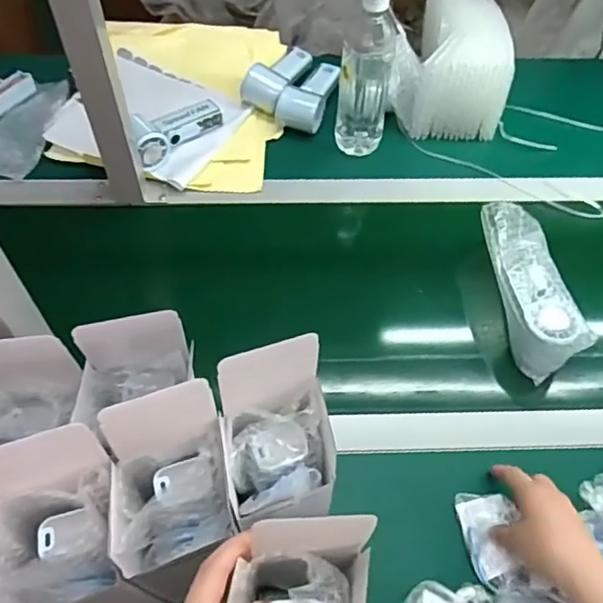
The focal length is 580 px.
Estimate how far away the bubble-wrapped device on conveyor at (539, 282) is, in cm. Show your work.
Endpoints: (483, 205), (564, 363)
Actual span ≈ 20.4 cm
Span in the image = √((564 - 483)² + (363 - 205)²) = 178 px
Distance = focal length × actual span / span in the image = 580 × 20.4 / 178 = 66.5 cm
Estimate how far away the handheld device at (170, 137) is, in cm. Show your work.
Endpoints: (134, 139), (223, 121)
Actual span ≈ 12.4 cm
Span in the image = √((223 - 134)² + (139 - 121)²) = 91 px
Distance = focal length × actual span / span in the image = 580 × 12.4 / 91 = 79.0 cm
